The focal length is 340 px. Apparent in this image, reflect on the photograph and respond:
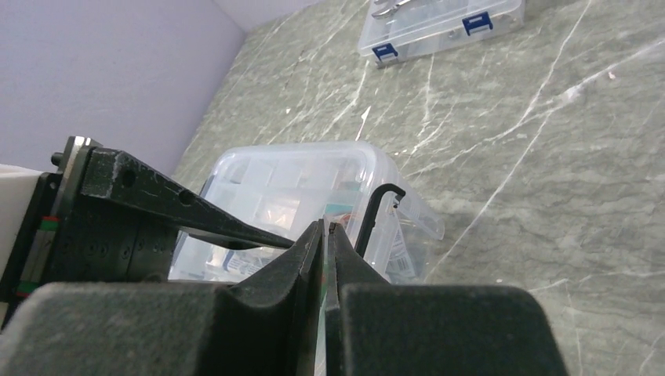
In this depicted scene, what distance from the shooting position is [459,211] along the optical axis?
321 mm

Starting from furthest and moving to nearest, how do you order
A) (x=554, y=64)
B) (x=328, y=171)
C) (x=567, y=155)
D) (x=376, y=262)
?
(x=554, y=64), (x=567, y=155), (x=328, y=171), (x=376, y=262)

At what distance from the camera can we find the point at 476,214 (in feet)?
1.016

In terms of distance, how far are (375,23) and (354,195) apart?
1.071 feet

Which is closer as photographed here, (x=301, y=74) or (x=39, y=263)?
(x=39, y=263)

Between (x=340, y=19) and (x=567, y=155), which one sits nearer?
(x=567, y=155)

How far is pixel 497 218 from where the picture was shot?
0.974 feet

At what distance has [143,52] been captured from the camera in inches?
28.77

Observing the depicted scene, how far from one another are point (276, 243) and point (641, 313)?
9.36 inches

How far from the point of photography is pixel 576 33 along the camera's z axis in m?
0.328

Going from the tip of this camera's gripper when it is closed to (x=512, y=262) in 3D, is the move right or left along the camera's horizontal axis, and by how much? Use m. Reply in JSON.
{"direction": "right", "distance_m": 0.147}

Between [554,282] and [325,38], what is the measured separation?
0.531 m

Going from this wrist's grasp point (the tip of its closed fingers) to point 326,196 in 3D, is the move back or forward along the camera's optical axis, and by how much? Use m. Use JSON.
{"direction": "forward", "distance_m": 0.098}

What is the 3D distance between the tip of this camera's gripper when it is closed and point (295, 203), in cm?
11.7

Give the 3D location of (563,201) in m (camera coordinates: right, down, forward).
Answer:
(0.181, 0.012, 0.272)

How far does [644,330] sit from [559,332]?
46 millimetres

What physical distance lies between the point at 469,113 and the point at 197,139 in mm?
616

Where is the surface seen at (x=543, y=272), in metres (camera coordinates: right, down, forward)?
(0.157, 0.066, 0.258)

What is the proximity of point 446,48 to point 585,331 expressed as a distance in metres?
0.335

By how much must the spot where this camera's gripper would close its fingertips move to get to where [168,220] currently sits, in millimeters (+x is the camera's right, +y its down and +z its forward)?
(-79, -2, 19)

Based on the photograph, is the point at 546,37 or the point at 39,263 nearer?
the point at 39,263

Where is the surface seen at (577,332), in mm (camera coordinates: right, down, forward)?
(164, 100, 231)

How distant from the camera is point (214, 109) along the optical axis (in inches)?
30.96

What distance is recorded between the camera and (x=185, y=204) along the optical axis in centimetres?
17.4

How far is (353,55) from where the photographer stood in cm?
54.1

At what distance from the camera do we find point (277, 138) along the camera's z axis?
56.6cm

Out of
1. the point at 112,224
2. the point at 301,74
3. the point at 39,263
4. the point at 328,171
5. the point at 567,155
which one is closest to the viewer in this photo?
the point at 39,263
